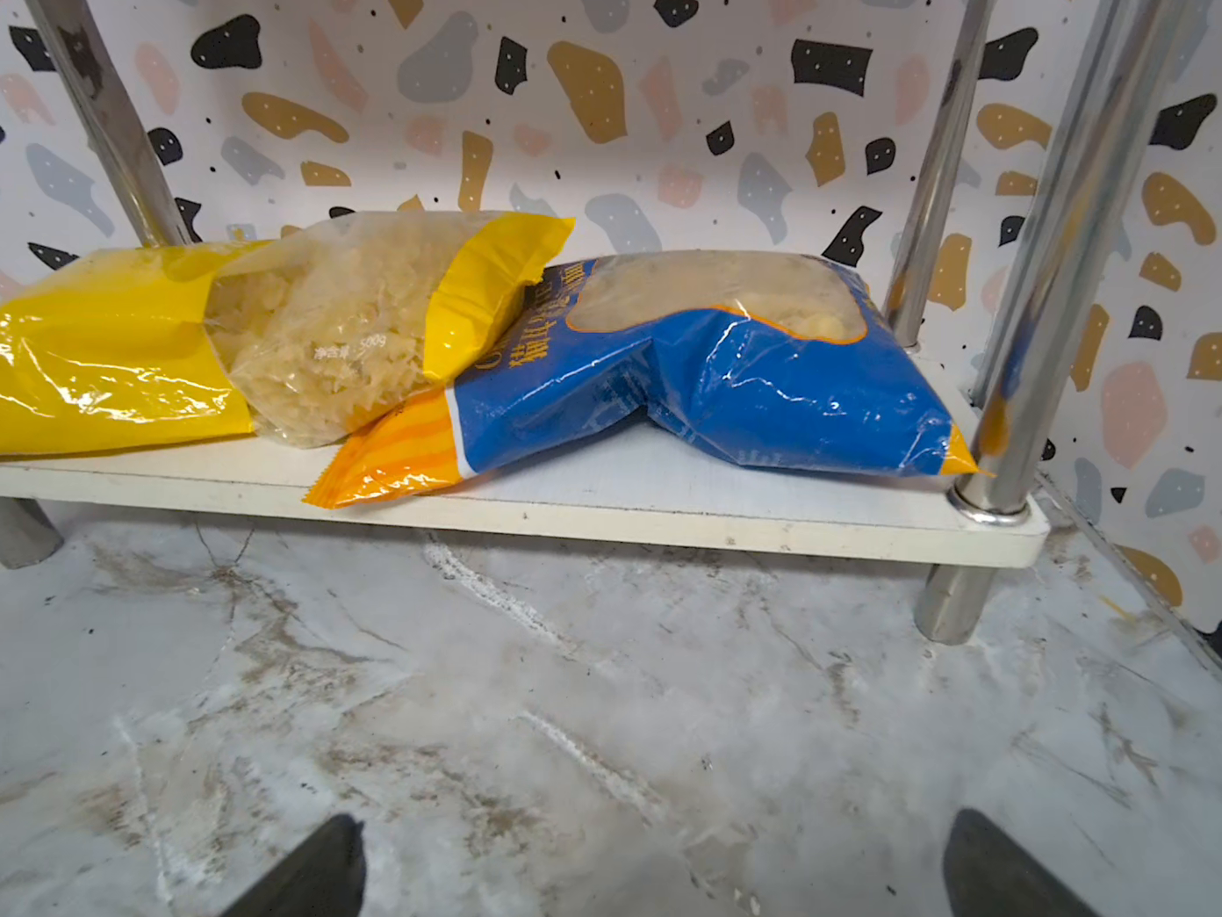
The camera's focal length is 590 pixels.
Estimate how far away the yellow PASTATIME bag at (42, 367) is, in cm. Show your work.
Real size ≈ 6.7 cm
Opposite edges: (37, 284), (48, 453)
Apparent size = √((48 - 37)² + (453 - 284)²) = 169 px
Depth = focal length × real size / apparent size = 590 × 6.7 / 169 = 23.4 cm
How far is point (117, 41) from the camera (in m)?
0.380
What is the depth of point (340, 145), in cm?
41.3
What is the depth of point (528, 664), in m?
0.256
